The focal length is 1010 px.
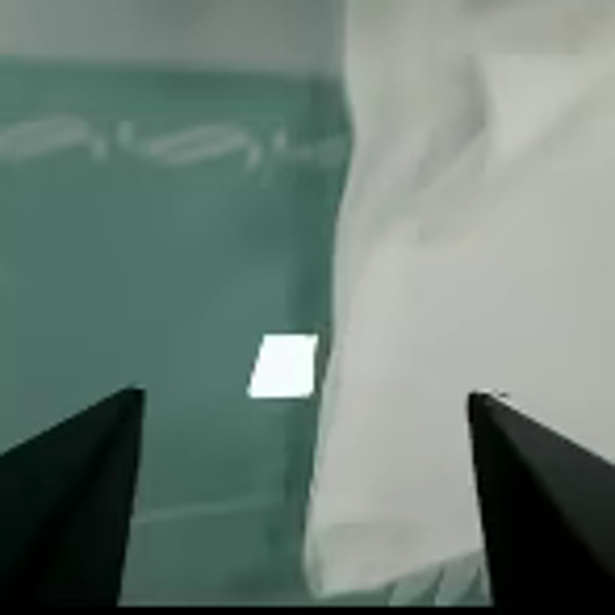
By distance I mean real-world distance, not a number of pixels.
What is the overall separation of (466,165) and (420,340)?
0.053 meters

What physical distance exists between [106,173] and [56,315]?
37 millimetres

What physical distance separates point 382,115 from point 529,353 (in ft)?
0.318

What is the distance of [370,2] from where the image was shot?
229mm

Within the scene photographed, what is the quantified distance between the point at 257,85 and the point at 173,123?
0.021 metres

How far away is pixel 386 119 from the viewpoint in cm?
24.5

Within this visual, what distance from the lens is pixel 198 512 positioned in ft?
0.926

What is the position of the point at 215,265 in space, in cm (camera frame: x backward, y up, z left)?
(-24.7, 1.0, 2.3)

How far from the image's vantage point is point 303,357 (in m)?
0.271

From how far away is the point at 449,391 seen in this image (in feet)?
0.974

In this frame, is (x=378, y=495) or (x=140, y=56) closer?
(x=140, y=56)

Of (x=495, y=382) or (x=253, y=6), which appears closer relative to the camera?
(x=253, y=6)

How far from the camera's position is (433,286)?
276mm

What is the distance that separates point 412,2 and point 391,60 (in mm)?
14

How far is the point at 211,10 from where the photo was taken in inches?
8.50

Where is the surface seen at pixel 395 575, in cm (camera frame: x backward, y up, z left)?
(-33.0, -8.7, -2.9)

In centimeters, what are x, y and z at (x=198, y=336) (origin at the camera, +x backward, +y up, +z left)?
(-25.6, -0.7, 2.8)

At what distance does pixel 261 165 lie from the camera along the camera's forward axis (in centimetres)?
23.8

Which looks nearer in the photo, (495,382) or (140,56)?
(140,56)

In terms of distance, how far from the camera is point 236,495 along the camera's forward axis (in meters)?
0.285
